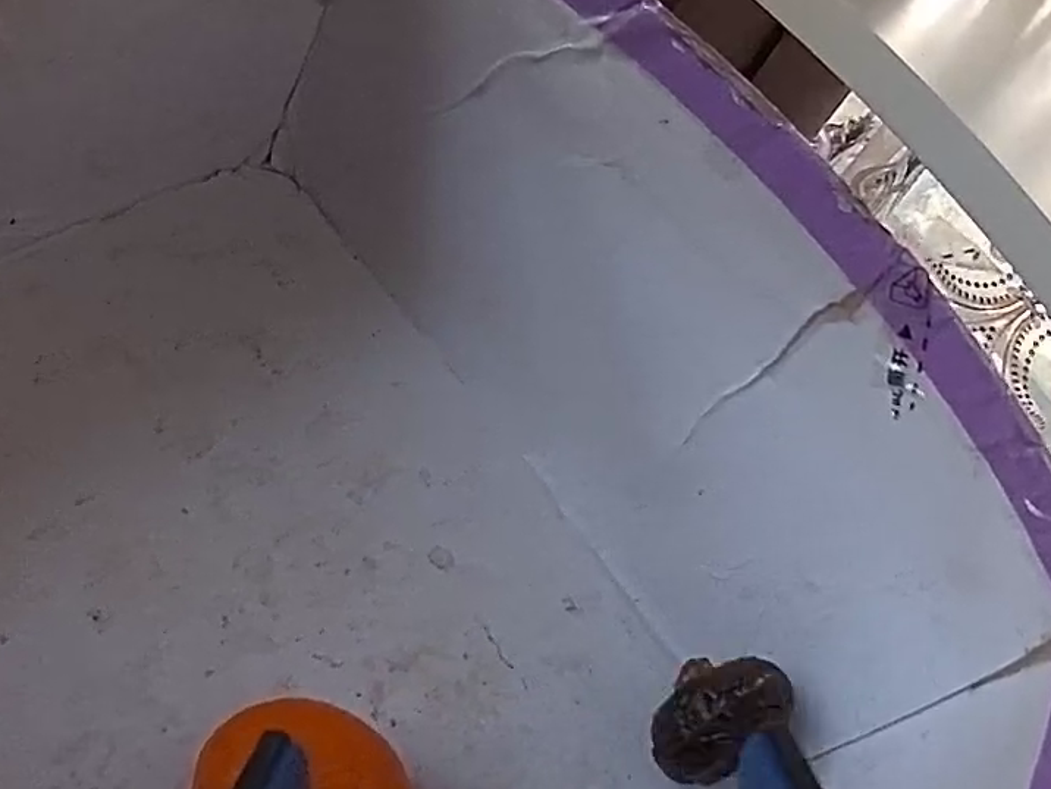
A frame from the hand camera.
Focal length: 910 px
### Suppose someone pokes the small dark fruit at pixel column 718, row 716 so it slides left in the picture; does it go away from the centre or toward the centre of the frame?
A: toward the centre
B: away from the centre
A

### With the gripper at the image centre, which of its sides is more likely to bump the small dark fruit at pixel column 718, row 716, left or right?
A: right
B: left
A

